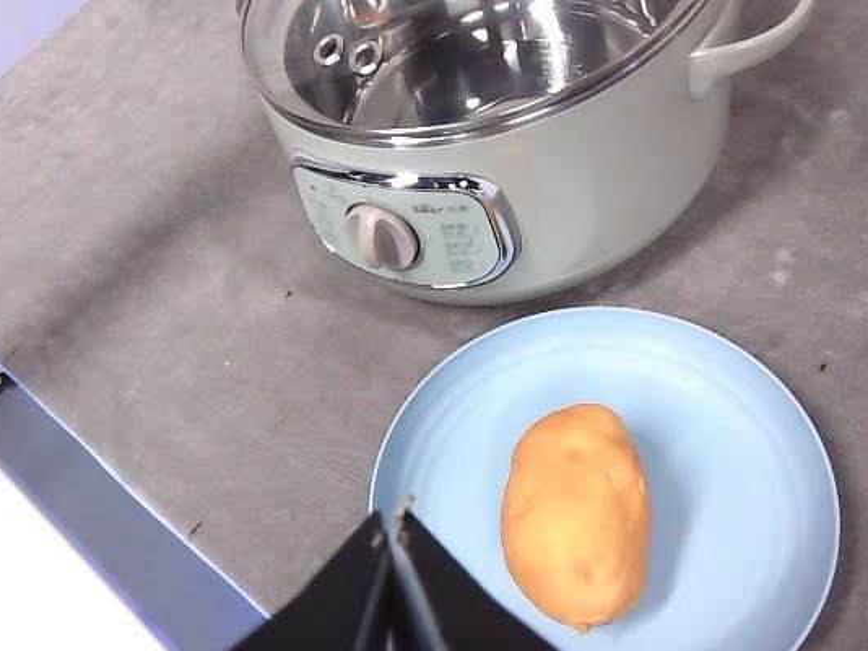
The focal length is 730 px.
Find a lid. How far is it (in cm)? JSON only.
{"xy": [509, 65], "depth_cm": 46.5}
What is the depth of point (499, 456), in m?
0.371
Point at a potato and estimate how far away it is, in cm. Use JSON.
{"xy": [577, 515], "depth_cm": 28.7}
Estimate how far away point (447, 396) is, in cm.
38.6
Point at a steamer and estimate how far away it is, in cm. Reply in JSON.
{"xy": [590, 196], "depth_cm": 33.9}
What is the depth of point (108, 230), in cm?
56.0
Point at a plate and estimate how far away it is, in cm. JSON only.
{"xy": [745, 489], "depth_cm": 32.8}
